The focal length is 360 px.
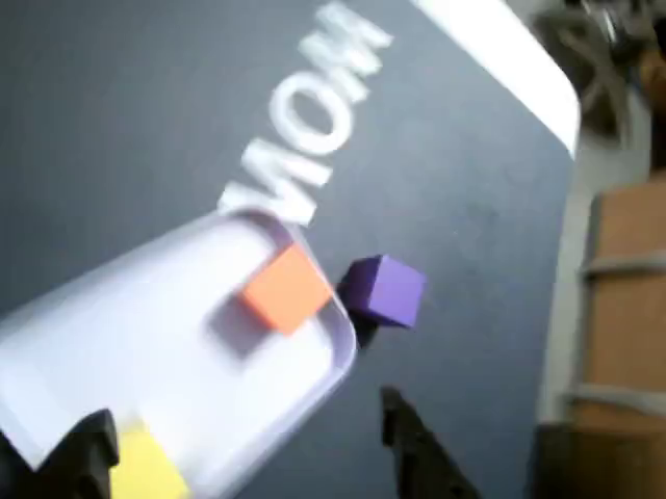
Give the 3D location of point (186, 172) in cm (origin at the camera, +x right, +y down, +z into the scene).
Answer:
(-5.5, -3.1, 13.7)

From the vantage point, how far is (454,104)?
210mm

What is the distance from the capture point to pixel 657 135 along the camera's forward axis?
1.671 meters

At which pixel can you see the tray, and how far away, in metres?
(125,323), 0.123 metres

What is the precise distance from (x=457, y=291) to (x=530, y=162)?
0.111m

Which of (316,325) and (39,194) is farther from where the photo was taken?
(316,325)

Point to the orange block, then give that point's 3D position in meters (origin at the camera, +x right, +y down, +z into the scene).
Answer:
(284, 290), at (-0.017, 0.013, 0.132)

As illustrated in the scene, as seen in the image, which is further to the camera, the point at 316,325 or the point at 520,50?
the point at 520,50

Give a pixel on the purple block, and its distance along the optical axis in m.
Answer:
(383, 290), 0.151 m

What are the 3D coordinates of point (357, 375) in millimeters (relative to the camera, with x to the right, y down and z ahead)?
(12, 55, 164)

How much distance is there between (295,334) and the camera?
15.1 cm

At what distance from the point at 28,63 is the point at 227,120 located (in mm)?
66

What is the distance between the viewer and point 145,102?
0.132 m

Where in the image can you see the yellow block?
(145, 469)

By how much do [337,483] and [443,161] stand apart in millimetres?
168

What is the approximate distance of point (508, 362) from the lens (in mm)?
211

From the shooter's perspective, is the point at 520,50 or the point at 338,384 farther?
the point at 520,50

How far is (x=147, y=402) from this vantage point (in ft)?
0.406

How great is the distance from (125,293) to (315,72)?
4.89 inches

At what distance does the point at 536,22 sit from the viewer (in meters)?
1.294

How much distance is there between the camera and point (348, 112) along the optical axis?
0.570ft
